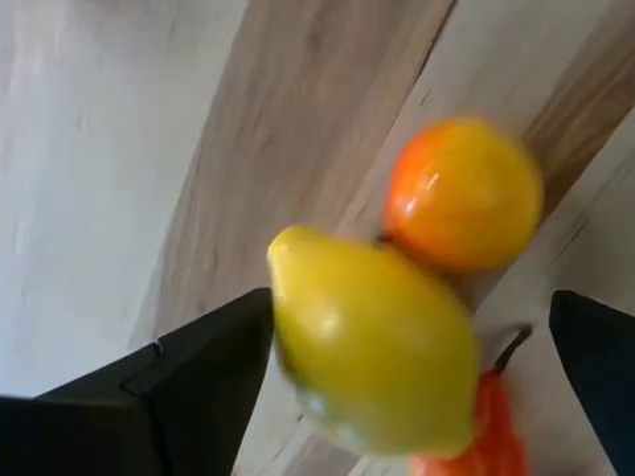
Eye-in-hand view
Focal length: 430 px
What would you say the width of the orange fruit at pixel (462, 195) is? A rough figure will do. 3 centimetres.
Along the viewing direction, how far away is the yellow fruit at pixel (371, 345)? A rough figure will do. 9 centimetres.
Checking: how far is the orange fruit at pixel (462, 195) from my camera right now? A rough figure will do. 8 centimetres.
